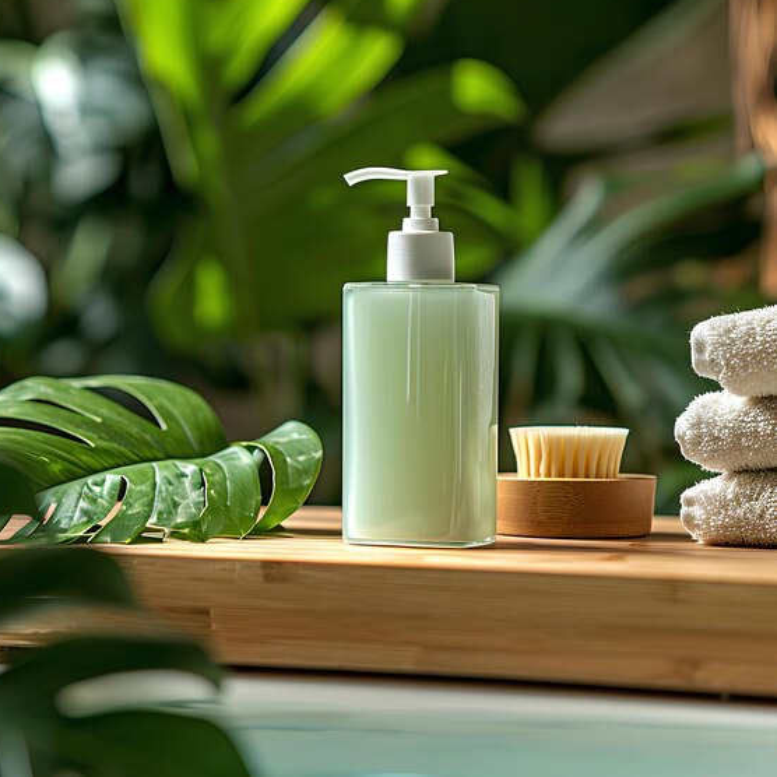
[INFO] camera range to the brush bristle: 105.8 centimeters
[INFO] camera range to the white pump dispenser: 102.2 centimeters
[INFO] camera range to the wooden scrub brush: 104.9 centimeters
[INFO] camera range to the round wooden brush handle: 105.3 centimeters
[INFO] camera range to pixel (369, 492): 101.1 centimeters
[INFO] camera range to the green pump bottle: 99.9 centimeters
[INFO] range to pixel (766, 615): 89.9 centimeters
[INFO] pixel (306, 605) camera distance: 93.9 centimeters
